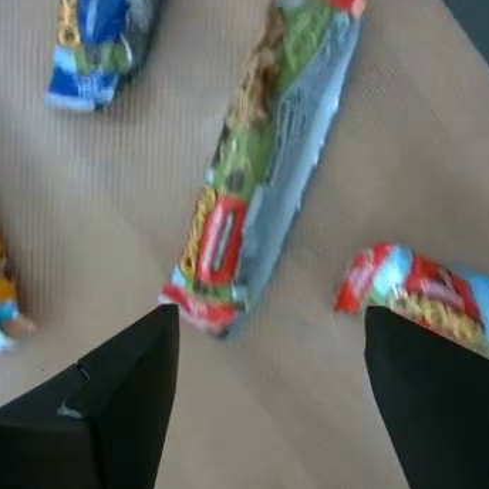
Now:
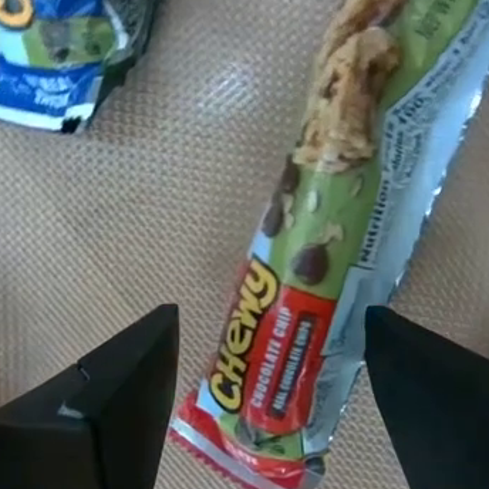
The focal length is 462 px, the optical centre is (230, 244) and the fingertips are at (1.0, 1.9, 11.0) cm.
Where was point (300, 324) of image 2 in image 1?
[228, 217]
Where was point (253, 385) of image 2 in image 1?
[202, 257]
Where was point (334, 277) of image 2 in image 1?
[247, 189]
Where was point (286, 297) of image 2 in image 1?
[221, 202]
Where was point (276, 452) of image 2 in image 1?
[216, 297]
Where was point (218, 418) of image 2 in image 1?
[183, 286]
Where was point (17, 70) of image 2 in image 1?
[68, 74]
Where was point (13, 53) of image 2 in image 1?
[67, 64]
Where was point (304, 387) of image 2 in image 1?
[231, 255]
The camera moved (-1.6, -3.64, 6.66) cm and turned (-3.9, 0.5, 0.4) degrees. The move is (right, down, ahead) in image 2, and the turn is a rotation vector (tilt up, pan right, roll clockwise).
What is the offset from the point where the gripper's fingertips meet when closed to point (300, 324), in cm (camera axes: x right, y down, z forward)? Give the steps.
In image 1: (228, 217)
Lens distortion: small
With the camera's turn undone = (228, 217) rotated by (3.9, -0.5, -0.4) degrees = (224, 185)
Parallax in y = 185 − 324 = -139 px
Pixels from centre = 185 − 244 = -59 px
Depth = (focal length × move down − pixels from centre × move ahead) ÷ parallax = (462 × (-3.64) − (-59) × 6.66) ÷ (-139) = (-1681.68 − (-392.94)) ÷ (-139) = -1288.74 ÷ (-139) = 9.3 cm
Right of the camera = (x − centre x) × depth ÷ focal length = (300 − 230) × 9.3 ÷ 462 = 1.4 cm
Down from the camera = (y − centre y) × depth ÷ focal length = (324 − 244) × 9.3 ÷ 462 = 1.6 cm
Offset = (right, down, depth) − fingertips = (1.4, 1.6, 9.3) − (1.0, 1.9, 11.0) = (0.4, -0.3, -1.7) cm
Between the fingers? yes
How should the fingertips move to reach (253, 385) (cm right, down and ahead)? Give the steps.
In image 1: (202, 257)
Lens distortion: small
With the camera's turn undone = (202, 257) rotated by (3.9, -0.5, -0.4) degrees = (198, 226)
Parallax in y = 226 − 385 = -159 px
Pixels from centre = 226 − 244 = -18 px
Depth = (focal length × move down − pixels from centre × move ahead) ÷ parallax = (462 × (-3.64) − (-18) × 6.66) ÷ (-159) = (-1681.68 − (-119.88)) ÷ (-159) = -1561.8 ÷ (-159) = 9.8 cm
Right of the camera = (x − centre x) × depth ÷ focal length = (253 − 230) × 9.8 ÷ 462 = 0.5 cm
Down from the camera = (y − centre y) × depth ÷ focal length = (385 − 244) × 9.8 ÷ 462 = 3.0 cm
Offset = (right, down, depth) − fingertips = (0.5, 3.0, 9.8) − (1.0, 1.9, 11.0) = (-0.5, 1.1, -1.2) cm
Between the fingers? yes
